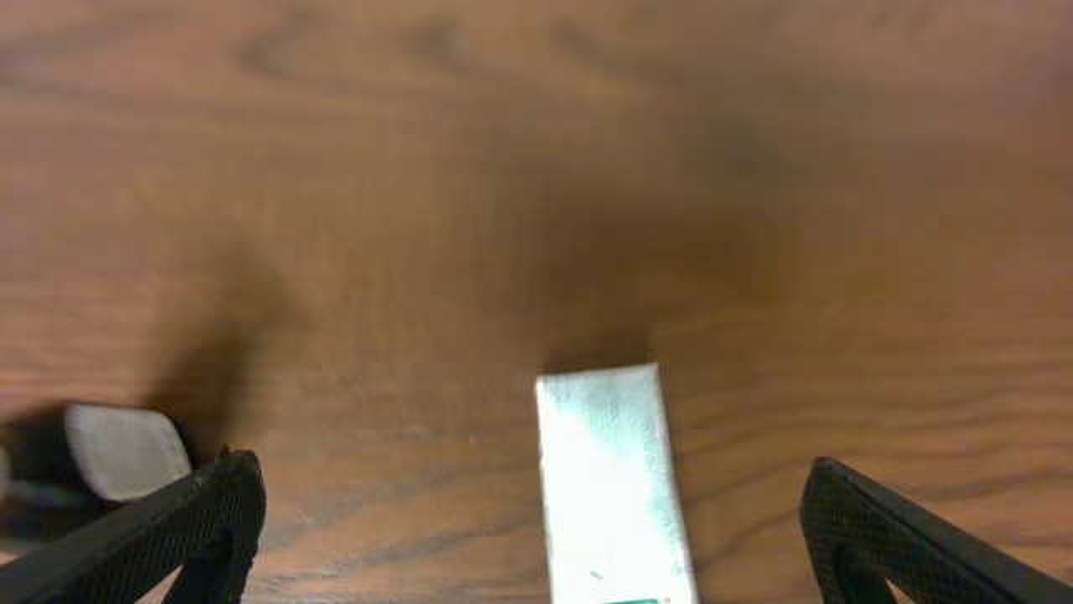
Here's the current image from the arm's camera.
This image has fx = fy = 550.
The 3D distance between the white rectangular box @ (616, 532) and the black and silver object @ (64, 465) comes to 18.4 cm.
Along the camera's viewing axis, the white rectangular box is 20.5 cm out.
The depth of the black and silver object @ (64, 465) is 16.6 cm.
